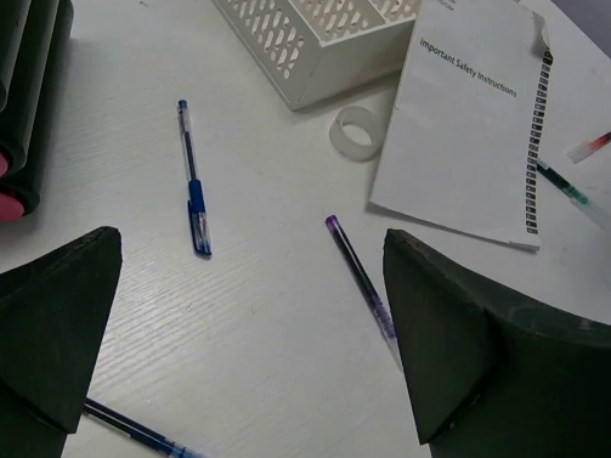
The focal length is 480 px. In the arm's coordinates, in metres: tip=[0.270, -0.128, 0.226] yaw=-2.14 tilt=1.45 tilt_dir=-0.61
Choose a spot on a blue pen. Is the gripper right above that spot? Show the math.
Blue pen: pixel (196, 204)
Spot straight below the gripper: (174, 370)
Offset right in the image ≈ 0.003 m
Offset up in the image ≈ 0.127 m
Image right, in the arm's axes = (cos(yaw), sin(yaw)) = (cos(-2.14), sin(-2.14)) = (-0.539, -0.842)
Image up, in the arm's axes = (-sin(yaw), cos(yaw)) = (0.842, -0.539)
Move = offset right × image right + offset up × image up = 0.003 × (-0.539, -0.842) + 0.127 × (0.842, -0.539) = (0.105, -0.071) m
New position = tip + move = (0.270, -0.128) + (0.105, -0.071) = (0.375, -0.199) m
Length of the move = √(0.105² + (-0.071)²) = 0.127 m
Lined up (within 0.02 m)? 0.127 ≥ 0.02, so no
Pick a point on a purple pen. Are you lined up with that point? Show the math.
Purple pen: pixel (374, 301)
Spot straight below the gripper: (174, 370)
Offset right in the image ≈ 0.155 m
Offset up in the image ≈ 0.060 m
Image right, in the arm's axes = (cos(yaw), sin(yaw)) = (cos(-2.14), sin(-2.14)) = (-0.539, -0.842)
Image up, in the arm's axes = (-sin(yaw), cos(yaw)) = (0.842, -0.539)
Move = offset right × image right + offset up × image up = 0.155 × (-0.539, -0.842) + 0.060 × (0.842, -0.539) = (-0.033, -0.163) m
New position = tip + move = (0.270, -0.128) + (-0.033, -0.163) = (0.237, -0.291) m
Length of the move = √((-0.033)² + (-0.163)²) = 0.166 m
Lined up (within 0.02 m)? 0.166 ≥ 0.02, so no
